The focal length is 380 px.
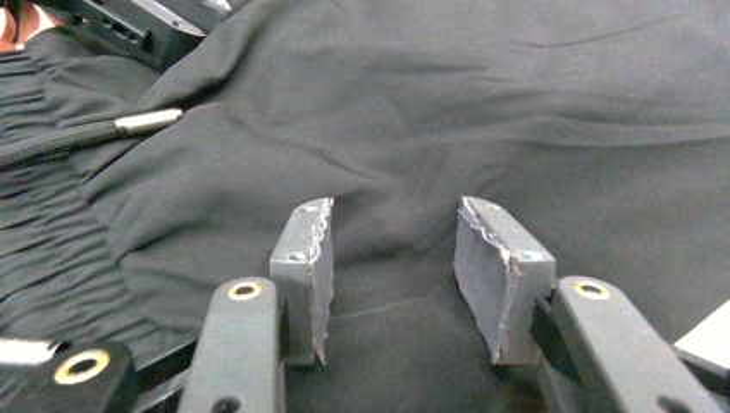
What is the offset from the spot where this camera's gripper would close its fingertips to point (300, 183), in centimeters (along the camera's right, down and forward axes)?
(-3.2, -1.5, 2.4)

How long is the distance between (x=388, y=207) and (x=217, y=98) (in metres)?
0.103

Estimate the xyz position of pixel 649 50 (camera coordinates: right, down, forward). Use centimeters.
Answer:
(12.1, -6.6, 15.7)

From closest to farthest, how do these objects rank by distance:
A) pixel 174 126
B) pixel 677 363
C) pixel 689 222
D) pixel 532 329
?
pixel 677 363 < pixel 532 329 < pixel 689 222 < pixel 174 126

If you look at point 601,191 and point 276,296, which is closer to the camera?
point 276,296

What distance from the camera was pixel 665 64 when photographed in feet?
0.493

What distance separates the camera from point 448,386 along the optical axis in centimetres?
9.0

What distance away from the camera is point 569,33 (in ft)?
0.553

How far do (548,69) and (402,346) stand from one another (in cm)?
13.1

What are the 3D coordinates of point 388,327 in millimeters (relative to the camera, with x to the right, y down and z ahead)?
(6, 32, 99)

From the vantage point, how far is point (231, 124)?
0.165 meters

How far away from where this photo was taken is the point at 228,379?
0.163ft

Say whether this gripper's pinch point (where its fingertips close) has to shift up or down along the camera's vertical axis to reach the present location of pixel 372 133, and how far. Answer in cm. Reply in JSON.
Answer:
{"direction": "up", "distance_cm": 3.6}

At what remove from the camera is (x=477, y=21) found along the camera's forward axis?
0.579ft

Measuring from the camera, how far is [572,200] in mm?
119

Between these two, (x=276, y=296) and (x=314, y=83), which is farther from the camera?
(x=314, y=83)

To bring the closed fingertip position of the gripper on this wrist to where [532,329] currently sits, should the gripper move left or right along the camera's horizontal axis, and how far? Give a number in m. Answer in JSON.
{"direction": "right", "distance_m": 0.025}

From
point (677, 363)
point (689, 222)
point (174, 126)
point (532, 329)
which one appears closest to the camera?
point (677, 363)

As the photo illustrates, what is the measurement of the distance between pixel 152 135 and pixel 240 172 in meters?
0.057

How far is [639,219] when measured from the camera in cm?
11.0

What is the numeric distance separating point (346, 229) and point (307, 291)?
0.163 feet

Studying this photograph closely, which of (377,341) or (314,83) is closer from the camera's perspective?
(377,341)

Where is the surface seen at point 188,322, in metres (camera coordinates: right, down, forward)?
(-0.051, 0.034, 0.107)

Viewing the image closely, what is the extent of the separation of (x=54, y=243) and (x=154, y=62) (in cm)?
8.5

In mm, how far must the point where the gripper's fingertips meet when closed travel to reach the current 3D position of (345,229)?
18

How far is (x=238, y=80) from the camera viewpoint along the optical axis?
17.6cm

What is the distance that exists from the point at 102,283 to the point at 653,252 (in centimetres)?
16.7
